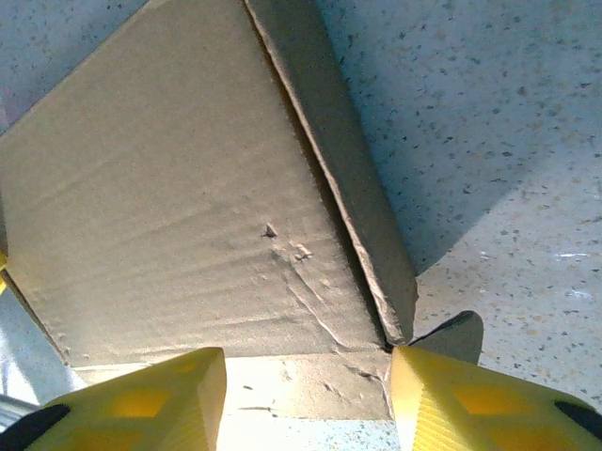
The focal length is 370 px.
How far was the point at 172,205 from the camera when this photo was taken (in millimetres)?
170

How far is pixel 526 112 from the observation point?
5.61 inches

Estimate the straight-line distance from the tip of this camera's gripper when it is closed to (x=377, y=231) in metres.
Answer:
0.076

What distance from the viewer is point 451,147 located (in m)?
0.159

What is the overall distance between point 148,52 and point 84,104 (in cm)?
5.0

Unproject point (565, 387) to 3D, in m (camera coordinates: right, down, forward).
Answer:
(0.132, 0.079, 0.183)

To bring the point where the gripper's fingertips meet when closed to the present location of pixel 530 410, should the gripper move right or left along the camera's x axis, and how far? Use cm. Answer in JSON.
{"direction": "right", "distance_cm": 3.7}

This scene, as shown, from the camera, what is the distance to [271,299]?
0.547ft

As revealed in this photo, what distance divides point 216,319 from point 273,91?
118 millimetres

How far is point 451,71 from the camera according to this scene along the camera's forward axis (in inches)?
5.79

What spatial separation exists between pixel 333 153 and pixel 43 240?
0.664 feet

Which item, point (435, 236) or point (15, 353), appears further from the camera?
point (15, 353)

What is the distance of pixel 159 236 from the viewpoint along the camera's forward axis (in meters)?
0.182

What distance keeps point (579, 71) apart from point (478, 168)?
0.155 ft

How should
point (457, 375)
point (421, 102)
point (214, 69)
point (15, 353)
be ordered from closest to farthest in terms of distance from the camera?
point (457, 375) → point (214, 69) → point (421, 102) → point (15, 353)

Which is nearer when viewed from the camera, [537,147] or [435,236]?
[537,147]

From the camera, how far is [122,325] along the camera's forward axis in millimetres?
231

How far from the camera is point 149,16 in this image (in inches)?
5.36

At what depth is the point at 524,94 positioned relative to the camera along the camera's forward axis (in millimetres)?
140

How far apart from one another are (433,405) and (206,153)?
0.122m

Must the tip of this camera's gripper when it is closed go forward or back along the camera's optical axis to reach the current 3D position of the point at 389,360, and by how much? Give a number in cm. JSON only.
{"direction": "forward", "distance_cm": 5.9}

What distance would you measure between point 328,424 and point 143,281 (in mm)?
172

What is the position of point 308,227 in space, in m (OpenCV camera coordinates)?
(0.002, -0.001, 0.143)

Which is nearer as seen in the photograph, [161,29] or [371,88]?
[161,29]

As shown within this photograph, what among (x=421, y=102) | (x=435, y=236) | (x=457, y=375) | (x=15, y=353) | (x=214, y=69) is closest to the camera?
(x=457, y=375)

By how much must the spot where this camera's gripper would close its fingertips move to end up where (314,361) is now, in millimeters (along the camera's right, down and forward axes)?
(4, 27, 79)

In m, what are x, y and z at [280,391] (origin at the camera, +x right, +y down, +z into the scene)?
(-0.011, 0.085, 0.192)
